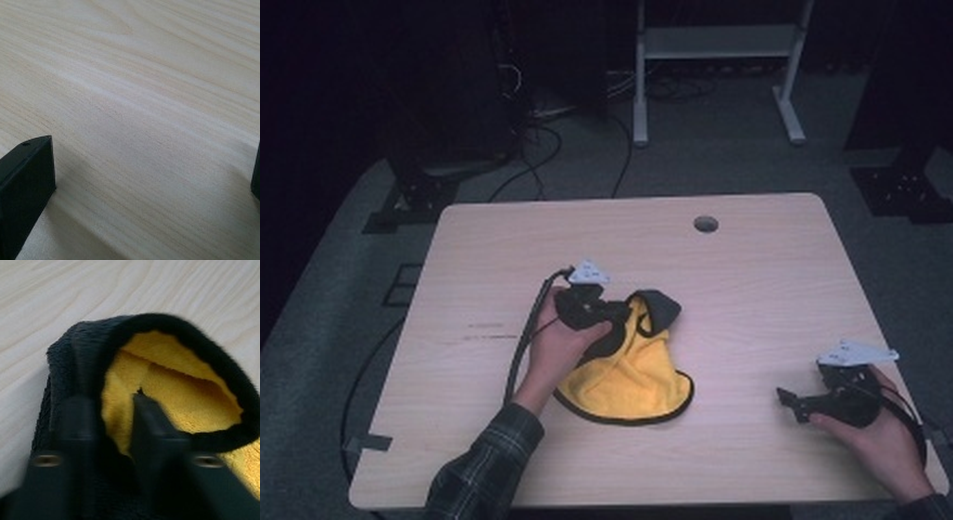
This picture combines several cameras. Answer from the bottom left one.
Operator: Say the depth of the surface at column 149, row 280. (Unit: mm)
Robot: 268 millimetres
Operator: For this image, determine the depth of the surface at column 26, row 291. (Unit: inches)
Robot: 8.6 inches
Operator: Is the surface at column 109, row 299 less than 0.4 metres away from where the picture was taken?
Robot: yes
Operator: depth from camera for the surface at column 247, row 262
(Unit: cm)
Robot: 33.6 centimetres
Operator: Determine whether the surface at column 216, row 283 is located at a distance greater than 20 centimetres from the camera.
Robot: yes
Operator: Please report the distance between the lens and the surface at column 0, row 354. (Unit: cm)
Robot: 17.5 centimetres
